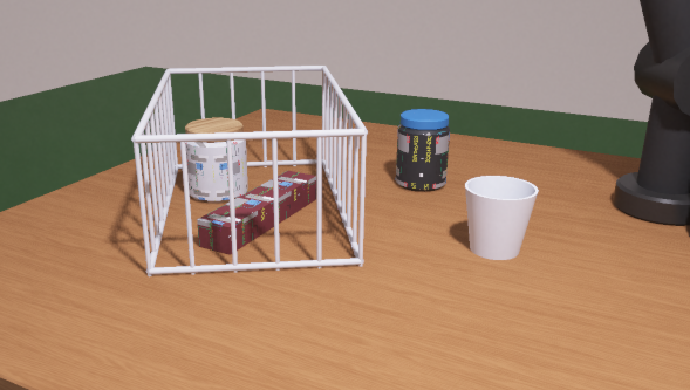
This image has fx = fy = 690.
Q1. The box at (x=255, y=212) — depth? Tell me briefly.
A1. That's 848 mm.

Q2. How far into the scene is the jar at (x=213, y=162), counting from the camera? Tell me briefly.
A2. About 941 mm from the camera.

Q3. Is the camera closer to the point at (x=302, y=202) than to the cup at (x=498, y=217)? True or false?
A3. false

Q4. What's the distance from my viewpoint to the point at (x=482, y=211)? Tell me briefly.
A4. The point at (x=482, y=211) sits about 793 mm away.

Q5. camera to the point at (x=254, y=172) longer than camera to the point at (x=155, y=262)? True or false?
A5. true

